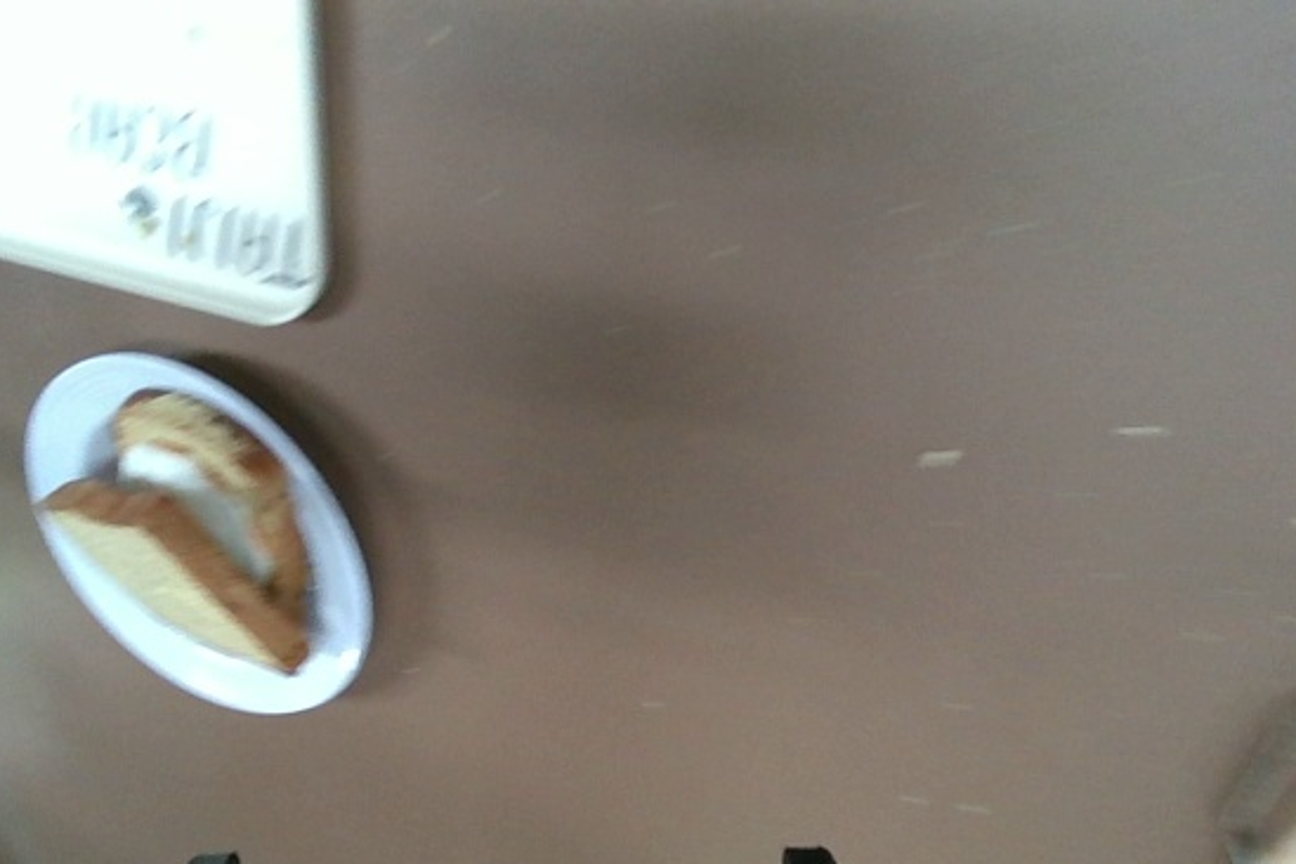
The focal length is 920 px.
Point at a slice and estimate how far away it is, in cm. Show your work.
Pixel: (138, 534)
Endpoints: (82, 480), (290, 672)
Apparent size = √((290 - 82)² + (672 - 480)²) = 283 px
Actual size ≈ 13.6 cm
Depth = focal length × actual size / apparent size = 920 × 13.6 / 283 = 44.2 cm
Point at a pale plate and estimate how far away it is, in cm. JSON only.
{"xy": [69, 444], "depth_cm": 49.2}
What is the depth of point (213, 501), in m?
0.433
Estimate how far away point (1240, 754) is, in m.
0.358
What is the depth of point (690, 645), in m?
0.437
